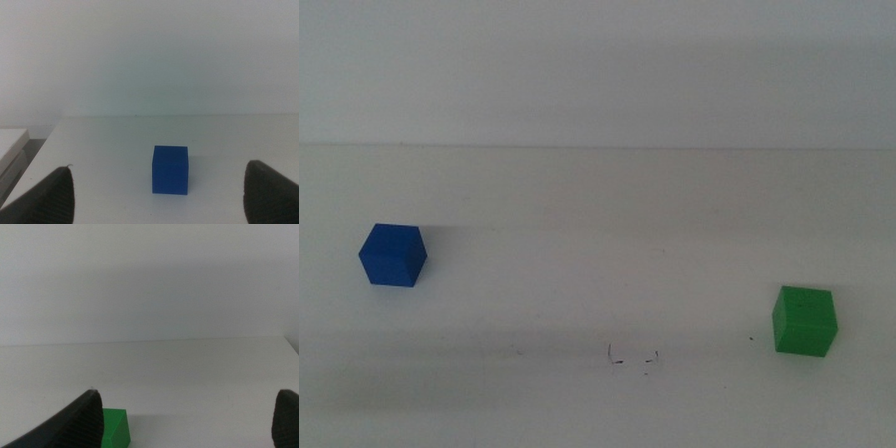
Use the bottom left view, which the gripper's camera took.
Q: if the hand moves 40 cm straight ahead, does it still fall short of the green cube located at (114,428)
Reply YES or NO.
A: NO
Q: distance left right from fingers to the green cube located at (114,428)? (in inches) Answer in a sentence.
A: With respect to the gripper tips, the lateral displacement of the green cube located at (114,428) is 3.0 in to the left.
